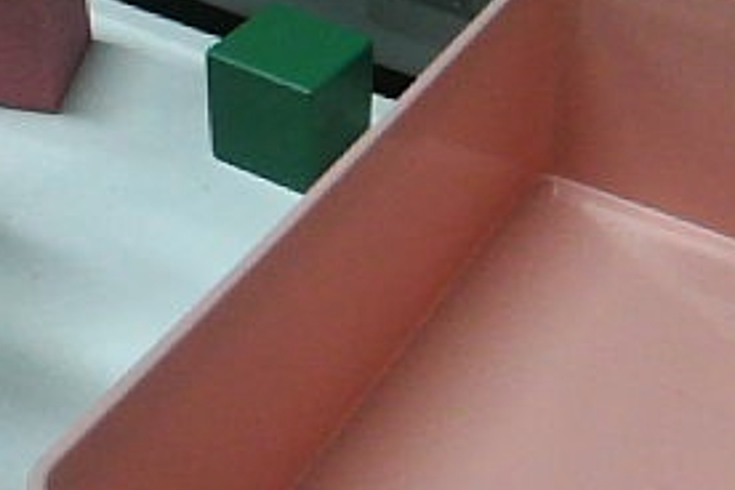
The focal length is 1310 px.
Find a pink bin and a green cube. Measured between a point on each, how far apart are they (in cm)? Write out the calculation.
Pink bin: pixel (704, 363), depth ≈ 49.1 cm
Green cube: pixel (288, 75), depth ≈ 50.6 cm
Offset in the image plane ≈ 19.3 cm
Depth offset = 50.6 − 49.1 = 1.5 cm
Total distance = √(offset in the image plane² + depth offset²) = √(19.3² + 1.5²) = 19.4 cm
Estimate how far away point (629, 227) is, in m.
0.541
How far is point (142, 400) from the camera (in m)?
0.322
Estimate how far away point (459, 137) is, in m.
0.455
